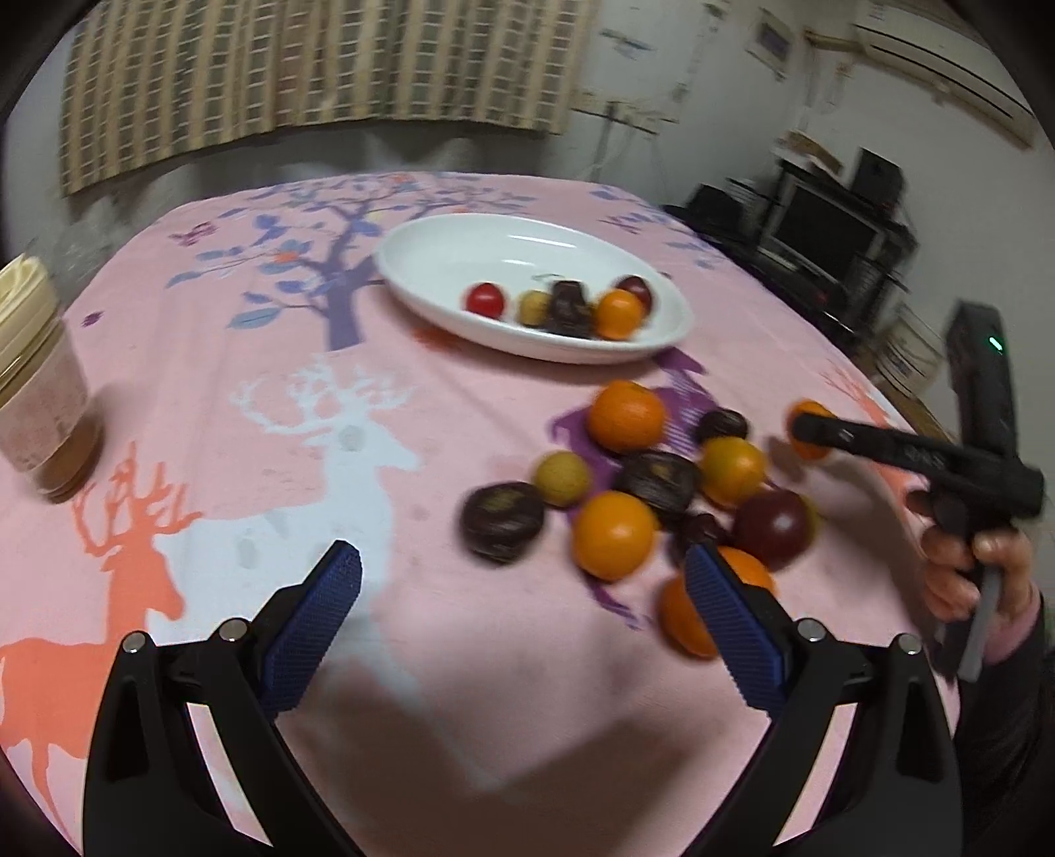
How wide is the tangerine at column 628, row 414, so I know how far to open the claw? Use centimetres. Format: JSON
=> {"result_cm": 4.1}
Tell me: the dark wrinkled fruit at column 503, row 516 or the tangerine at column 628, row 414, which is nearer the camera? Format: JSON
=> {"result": "dark wrinkled fruit"}
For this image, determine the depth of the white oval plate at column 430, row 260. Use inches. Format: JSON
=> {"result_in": 12.8}
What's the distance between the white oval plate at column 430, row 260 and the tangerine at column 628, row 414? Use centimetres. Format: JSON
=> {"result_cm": 23.2}
